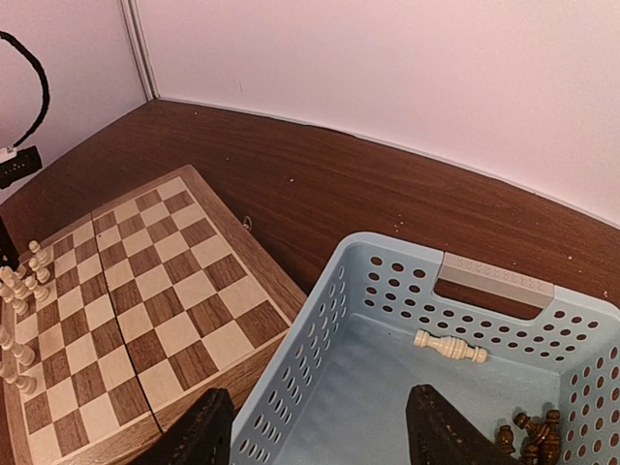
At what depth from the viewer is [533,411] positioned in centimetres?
18.2

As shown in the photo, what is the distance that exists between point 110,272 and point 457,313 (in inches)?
11.85

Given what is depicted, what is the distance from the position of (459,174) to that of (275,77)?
33.6cm

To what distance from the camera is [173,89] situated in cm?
66.7

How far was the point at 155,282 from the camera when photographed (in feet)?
0.86

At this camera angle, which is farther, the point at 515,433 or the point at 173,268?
the point at 173,268

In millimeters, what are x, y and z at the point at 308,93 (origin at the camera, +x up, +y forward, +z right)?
(220, 501, -10)

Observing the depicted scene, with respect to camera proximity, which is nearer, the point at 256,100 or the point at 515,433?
the point at 515,433

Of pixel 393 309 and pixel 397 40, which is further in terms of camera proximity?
pixel 397 40

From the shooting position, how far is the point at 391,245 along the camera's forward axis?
0.670 ft

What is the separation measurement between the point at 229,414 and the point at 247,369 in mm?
121

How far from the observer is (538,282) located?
174 millimetres

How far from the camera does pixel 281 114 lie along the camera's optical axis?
56.2cm

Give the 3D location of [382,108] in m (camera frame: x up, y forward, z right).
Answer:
(0.177, 0.451, 0.098)

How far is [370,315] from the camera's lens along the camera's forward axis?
0.25 meters

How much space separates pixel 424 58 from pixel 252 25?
0.29 metres

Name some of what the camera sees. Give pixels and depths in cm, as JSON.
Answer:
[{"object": "grey handle", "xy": [494, 276], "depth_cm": 18.1}]

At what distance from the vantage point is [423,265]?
19.8 cm
